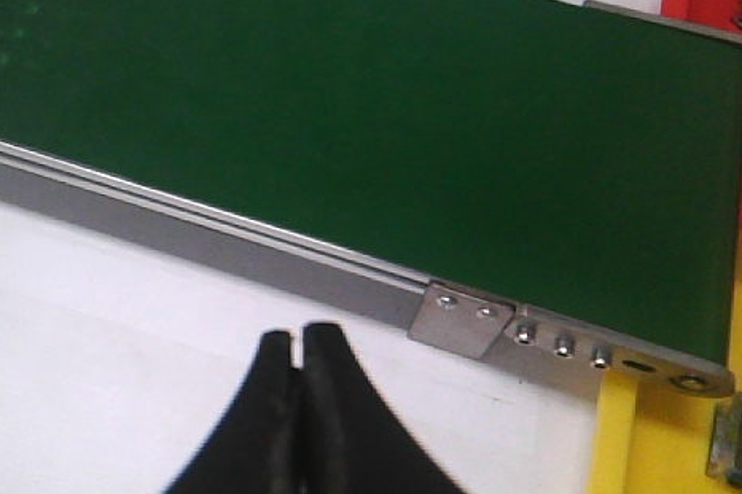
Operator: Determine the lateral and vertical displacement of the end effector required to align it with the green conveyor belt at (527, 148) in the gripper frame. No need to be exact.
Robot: 9 cm to the right / 3 cm down
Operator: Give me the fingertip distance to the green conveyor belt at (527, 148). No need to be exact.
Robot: 23 cm
